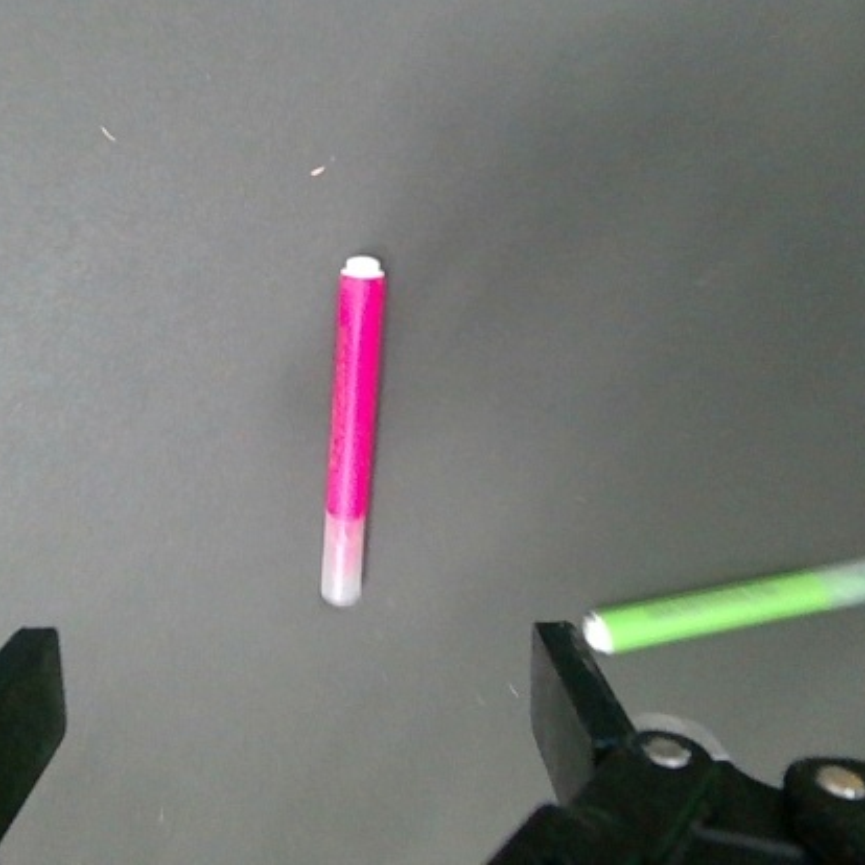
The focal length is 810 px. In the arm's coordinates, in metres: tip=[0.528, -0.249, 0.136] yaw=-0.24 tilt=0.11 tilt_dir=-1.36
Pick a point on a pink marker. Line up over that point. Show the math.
Pink marker: at (354, 429)
Where the gripper would land: (305, 459)
Gap right in the picture: about 0.018 m
Gap up in the picture: about 0.014 m
Picture right, in the arm's axes = (cos(yaw), sin(yaw)) = (cos(-0.24), sin(-0.24)) = (0.971, -0.238)
Picture up, in the arm's axes = (-sin(yaw), cos(yaw)) = (0.238, 0.971)
Move = gap right * picture right + gap up * picture up = 0.018 * (0.971, -0.238) + 0.014 * (0.238, 0.971) = (0.021, 0.009) m
New position = tip + move = (0.528, -0.249) + (0.021, 0.009) = (0.549, -0.240) m
Length of the move = sqrt(0.021^2 + 0.009^2) = 0.023 m
Lined up before moving (within 0.02 m)? 0.023 >= 0.02, so no
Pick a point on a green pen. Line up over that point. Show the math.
Green pen: at (744, 600)
Where the gripper would land: (305, 459)
Gap right in the picture: about 0.177 m
Gap up in the picture: about -0.064 m
Picture right, in the arm's axes = (cos(yaw), sin(yaw)) = (cos(-0.24), sin(-0.24)) = (0.971, -0.238)
Picture up, in the arm's axes = (-sin(yaw), cos(yaw)) = (0.238, 0.971)
Move = gap right * picture right + gap up * picture up = 0.177 * (0.971, -0.238) + (-0.064) * (0.238, 0.971) = (0.157, -0.104) m
New position = tip + move = (0.528, -0.249) + (0.157, -0.104) = (0.685, -0.353) m
Length of the move = sqrt(0.157^2 + (-0.104)^2) = 0.188 m
Lined up before moving (within 0.02 m)? 0.188 >= 0.02, so no
